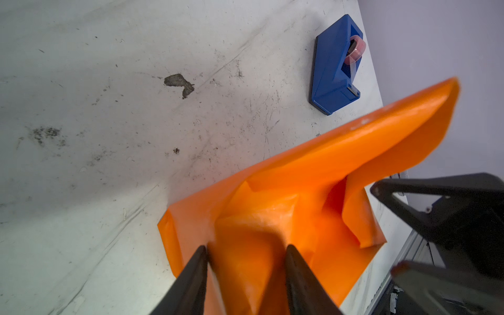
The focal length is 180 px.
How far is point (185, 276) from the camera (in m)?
0.073
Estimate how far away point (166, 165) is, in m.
0.186
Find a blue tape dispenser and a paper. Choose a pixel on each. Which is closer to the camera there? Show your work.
Blue tape dispenser: at (336, 65), depth ≈ 30.2 cm
Paper: at (300, 191), depth ≈ 9.7 cm
Depths: 9.7 < 30.2
Closer to the camera: paper
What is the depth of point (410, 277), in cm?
9.6
